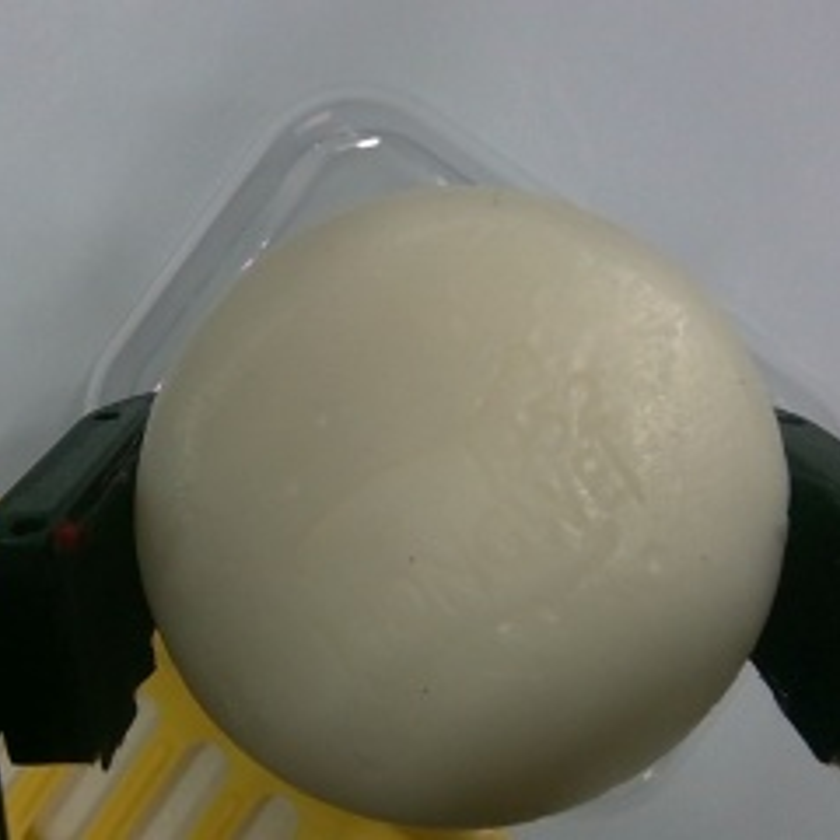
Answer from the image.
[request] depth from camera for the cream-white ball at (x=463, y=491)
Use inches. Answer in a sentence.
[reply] In this image, the depth of the cream-white ball at (x=463, y=491) is roughly 2.7 in.
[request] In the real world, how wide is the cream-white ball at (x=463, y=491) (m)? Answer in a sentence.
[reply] For the cream-white ball at (x=463, y=491), the width is 0.063 m.
